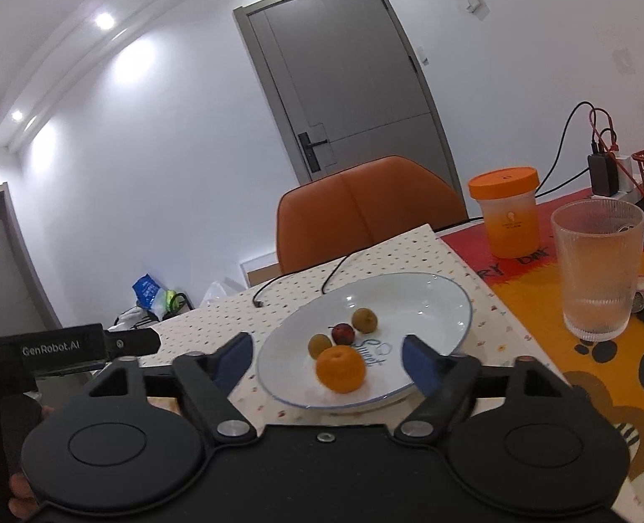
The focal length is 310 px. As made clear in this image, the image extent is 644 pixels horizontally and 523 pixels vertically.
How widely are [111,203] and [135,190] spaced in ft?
0.845

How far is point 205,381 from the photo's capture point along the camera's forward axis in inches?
2.97

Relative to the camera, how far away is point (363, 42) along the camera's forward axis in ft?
4.790

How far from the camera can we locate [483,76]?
91.7 centimetres

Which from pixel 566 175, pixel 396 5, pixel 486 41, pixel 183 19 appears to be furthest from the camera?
pixel 183 19

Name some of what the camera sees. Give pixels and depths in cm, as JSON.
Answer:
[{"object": "plate", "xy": [443, 318], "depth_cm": 27.4}]

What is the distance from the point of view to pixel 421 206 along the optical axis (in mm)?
742

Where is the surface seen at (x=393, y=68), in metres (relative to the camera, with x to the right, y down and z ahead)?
(0.403, -1.094, 1.500)

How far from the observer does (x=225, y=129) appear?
5.470 feet

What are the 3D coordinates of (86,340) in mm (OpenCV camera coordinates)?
(-123, 41, 125)

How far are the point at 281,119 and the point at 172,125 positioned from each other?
0.710 m

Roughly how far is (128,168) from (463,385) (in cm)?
225.8

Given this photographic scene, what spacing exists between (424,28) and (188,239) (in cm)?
183.1

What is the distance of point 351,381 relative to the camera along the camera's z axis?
24.0 cm

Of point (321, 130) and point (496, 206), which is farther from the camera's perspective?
point (321, 130)

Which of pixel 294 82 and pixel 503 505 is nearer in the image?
pixel 503 505

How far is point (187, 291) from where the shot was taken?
1997 millimetres

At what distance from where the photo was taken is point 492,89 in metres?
0.904
